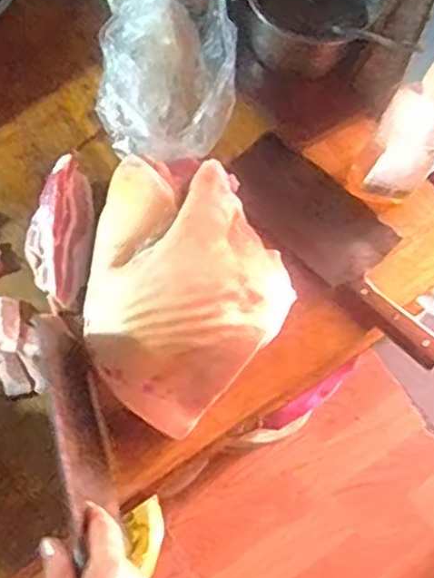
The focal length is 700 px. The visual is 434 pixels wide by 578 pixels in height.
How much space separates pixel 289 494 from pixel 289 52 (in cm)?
92.4

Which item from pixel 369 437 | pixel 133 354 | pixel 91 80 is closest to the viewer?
pixel 133 354

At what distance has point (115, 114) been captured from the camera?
72.3 cm

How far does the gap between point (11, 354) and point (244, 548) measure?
2.938ft

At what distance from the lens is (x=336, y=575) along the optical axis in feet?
4.525

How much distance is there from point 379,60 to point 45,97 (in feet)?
1.220

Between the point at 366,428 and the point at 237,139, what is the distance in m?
0.886

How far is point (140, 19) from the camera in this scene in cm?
75.9

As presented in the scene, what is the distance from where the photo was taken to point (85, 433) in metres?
0.618

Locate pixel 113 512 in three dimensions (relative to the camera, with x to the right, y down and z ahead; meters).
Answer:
(-0.091, 0.192, 0.613)

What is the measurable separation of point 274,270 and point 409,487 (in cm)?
93.9

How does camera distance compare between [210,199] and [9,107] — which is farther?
[9,107]

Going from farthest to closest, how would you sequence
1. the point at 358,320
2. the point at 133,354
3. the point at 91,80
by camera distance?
the point at 91,80
the point at 358,320
the point at 133,354

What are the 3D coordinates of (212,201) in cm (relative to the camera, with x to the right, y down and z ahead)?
(-0.5, -8.2, 65.8)

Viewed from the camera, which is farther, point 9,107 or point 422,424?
point 422,424

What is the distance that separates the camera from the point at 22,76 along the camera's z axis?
0.789m

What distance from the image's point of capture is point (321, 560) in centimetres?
139.3

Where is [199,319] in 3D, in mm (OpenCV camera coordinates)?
(-17, 27, 628)

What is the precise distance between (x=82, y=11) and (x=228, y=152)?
10.21 inches

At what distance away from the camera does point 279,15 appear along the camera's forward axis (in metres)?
0.813

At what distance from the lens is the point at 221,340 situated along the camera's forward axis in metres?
0.632

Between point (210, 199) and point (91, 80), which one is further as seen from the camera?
point (91, 80)

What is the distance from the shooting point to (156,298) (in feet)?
2.062
